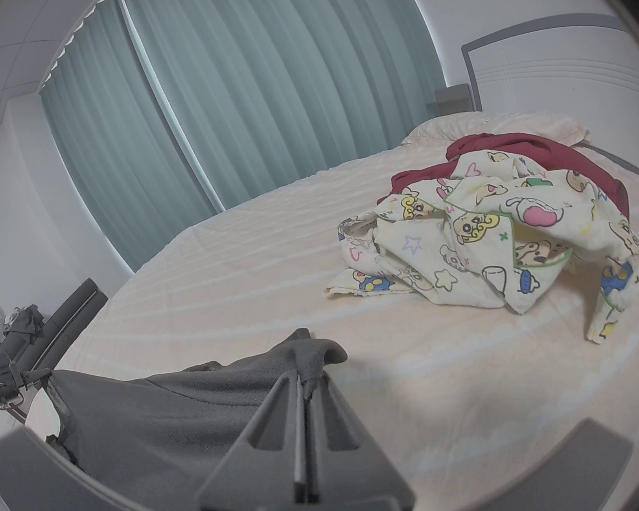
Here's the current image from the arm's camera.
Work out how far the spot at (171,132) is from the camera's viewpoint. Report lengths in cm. The camera is 113.5 cm from the spot at (171,132).
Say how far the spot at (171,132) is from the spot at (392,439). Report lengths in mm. Close to 1845 mm.
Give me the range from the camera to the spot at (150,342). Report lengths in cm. Somewhere near 29.5 cm.
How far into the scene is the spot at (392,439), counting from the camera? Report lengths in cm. The spot at (392,439) sits about 10.8 cm away.
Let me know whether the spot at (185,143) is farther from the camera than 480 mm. Yes
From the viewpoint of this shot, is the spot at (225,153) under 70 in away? Yes
